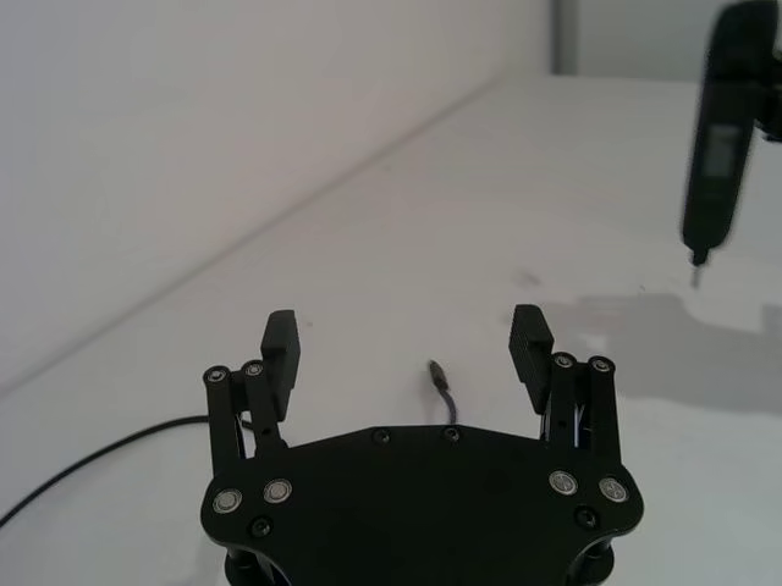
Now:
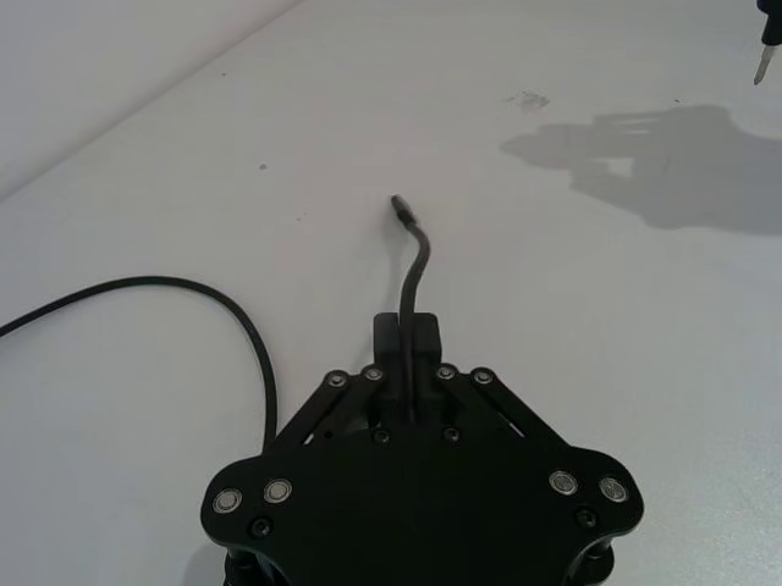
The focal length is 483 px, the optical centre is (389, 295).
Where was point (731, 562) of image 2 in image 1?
out of view
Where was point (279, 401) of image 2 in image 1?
hidden
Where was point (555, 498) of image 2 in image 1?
on the gripper
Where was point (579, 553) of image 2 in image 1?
on the gripper
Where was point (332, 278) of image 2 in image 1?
hidden
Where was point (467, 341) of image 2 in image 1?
hidden
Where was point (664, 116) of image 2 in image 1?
[636, 298]
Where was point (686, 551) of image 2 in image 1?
out of view
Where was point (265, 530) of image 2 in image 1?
on the gripper
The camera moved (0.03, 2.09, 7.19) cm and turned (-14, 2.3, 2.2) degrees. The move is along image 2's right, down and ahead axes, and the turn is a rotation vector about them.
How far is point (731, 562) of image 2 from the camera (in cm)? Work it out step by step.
In image 1: out of view, so can't triangulate
Depth ≈ 15.8 cm
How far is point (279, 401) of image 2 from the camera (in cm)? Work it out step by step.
In image 1: hidden, so can't triangulate
Depth ≈ 20.4 cm
